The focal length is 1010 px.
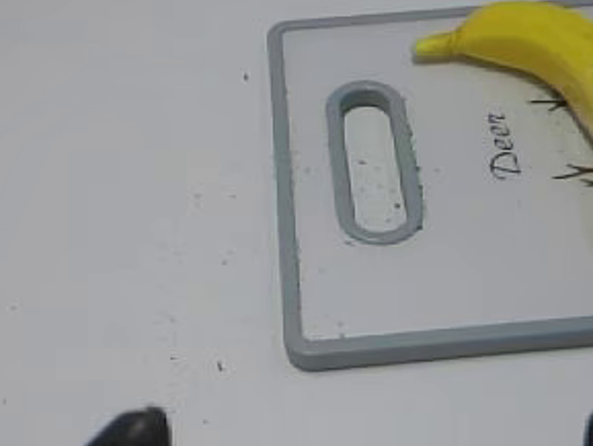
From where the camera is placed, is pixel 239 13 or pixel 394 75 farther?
pixel 239 13

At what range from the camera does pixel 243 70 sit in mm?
543

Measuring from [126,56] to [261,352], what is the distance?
217 mm

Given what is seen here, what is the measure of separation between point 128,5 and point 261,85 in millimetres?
112

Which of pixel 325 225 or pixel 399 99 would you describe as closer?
pixel 325 225

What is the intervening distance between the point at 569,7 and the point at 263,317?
0.846 feet

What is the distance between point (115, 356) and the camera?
0.425m

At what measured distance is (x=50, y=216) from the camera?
1.583 ft

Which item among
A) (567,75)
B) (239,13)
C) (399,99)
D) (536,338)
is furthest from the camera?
(239,13)

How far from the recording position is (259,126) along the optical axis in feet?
1.678

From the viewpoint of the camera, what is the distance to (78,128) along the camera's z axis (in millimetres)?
523

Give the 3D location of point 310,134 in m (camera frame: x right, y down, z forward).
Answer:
(0.007, -0.044, 0.500)

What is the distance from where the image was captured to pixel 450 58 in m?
0.528

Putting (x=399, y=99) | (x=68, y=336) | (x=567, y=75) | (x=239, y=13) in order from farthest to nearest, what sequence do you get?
(x=239, y=13)
(x=399, y=99)
(x=567, y=75)
(x=68, y=336)

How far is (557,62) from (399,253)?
0.414 feet

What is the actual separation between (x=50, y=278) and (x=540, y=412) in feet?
0.724

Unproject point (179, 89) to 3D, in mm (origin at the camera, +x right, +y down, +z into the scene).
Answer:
(-62, -71, 537)

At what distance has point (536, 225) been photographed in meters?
0.446

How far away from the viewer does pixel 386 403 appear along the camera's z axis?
39.7 cm

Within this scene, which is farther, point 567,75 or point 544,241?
point 567,75

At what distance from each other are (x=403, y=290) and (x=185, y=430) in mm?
107

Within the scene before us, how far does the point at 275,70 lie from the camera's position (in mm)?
536

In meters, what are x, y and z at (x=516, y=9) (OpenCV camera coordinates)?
(0.111, -0.108, 0.507)
